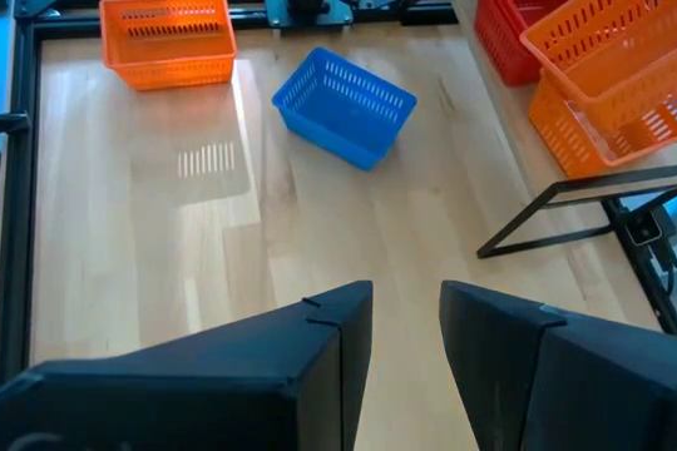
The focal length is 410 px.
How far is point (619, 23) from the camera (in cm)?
36.9
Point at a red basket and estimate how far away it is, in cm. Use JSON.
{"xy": [522, 70], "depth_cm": 42.3}
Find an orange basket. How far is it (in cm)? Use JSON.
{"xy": [168, 38], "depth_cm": 57.3}
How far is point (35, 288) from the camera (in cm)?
42.9
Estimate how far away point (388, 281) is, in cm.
49.5
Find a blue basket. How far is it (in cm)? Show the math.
Location: (346, 110)
Endpoints: (289, 78), (395, 136)
Apparent size = sqrt((395 - 289)**2 + (136 - 78)**2) = 121 px
Real size ~ 15.9 cm
Depth = focal length * real size / apparent size = 410 * 15.9 / 121 = 53.9 cm
